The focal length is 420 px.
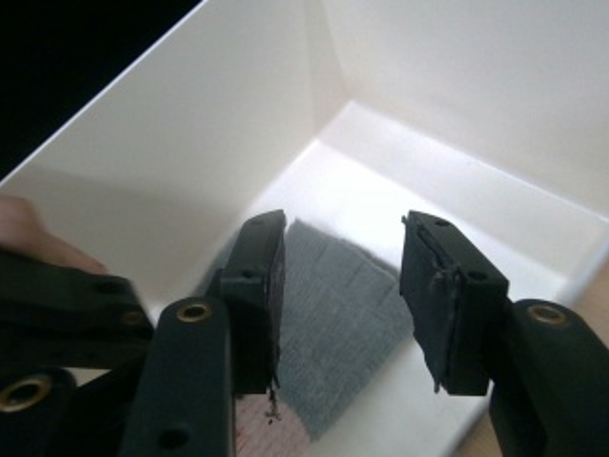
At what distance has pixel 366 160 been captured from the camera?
30.5 centimetres

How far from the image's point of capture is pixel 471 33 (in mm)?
208

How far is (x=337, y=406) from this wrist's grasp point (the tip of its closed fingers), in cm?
14.9

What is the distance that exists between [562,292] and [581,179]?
0.209 feet

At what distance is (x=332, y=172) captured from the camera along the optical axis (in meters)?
0.310

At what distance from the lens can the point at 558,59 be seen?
0.186 m

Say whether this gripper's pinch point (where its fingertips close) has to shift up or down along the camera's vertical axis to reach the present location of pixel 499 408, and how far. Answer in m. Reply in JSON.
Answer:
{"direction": "down", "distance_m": 0.024}

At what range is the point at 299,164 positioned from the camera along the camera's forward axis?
1.057 ft

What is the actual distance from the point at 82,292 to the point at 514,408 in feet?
0.419

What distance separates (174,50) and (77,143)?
0.070m

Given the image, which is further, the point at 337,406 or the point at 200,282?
the point at 200,282

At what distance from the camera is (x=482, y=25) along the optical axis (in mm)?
200

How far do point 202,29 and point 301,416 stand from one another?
0.722 feet

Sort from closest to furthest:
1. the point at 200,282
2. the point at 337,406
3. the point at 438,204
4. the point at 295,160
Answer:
the point at 337,406
the point at 438,204
the point at 200,282
the point at 295,160

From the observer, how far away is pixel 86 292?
0.448ft

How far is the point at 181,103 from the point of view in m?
0.238

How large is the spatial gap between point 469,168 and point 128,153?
0.699ft

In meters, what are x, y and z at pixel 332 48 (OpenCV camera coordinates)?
(0.020, -0.128, 0.294)

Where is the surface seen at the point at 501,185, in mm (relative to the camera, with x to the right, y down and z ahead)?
(126, -27, 263)

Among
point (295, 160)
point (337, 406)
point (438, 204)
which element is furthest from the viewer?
point (295, 160)

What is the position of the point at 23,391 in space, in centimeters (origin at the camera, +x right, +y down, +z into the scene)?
(-4.0, 2.3, 5.8)

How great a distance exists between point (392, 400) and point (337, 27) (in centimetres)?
23.5

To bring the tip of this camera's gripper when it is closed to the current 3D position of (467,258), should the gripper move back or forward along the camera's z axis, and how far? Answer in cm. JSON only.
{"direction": "back", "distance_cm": 3.0}

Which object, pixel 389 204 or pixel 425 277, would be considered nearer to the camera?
pixel 425 277

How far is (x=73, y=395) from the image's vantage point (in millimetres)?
57

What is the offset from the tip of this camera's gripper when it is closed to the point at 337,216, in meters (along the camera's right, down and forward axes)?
(0.015, -0.015, 0.177)

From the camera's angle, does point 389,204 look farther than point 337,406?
Yes
